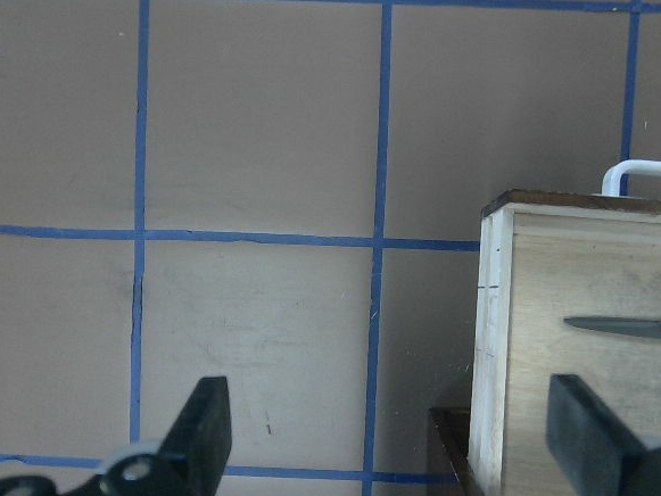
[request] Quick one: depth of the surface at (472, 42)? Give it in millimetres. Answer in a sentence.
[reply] From where the picture was taken, the surface at (472, 42) is about 519 mm away.
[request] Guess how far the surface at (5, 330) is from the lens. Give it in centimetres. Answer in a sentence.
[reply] The surface at (5, 330) has a depth from the camera of 55.0 cm.
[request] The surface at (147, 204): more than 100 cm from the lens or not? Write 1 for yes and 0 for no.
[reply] 0
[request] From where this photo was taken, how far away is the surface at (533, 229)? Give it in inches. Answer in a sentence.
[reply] The surface at (533, 229) is at a depth of 15.6 in.
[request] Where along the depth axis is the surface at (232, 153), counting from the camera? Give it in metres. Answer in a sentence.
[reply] From where the picture was taken, the surface at (232, 153) is about 0.534 m away.
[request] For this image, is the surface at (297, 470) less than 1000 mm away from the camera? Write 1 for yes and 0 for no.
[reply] 1
